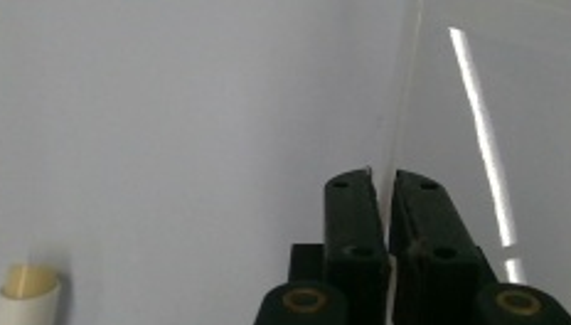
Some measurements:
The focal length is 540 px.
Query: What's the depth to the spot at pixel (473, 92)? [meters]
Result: The depth is 0.105 meters.
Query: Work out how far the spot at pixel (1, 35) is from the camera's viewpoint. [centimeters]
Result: 15.1 centimeters.
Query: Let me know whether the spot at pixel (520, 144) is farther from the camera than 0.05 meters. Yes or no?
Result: yes
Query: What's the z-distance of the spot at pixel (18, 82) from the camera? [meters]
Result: Approximately 0.148 meters.
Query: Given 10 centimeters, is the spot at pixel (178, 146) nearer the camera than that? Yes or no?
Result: no
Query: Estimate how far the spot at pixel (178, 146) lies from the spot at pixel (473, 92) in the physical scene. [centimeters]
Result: ~7.8 centimeters
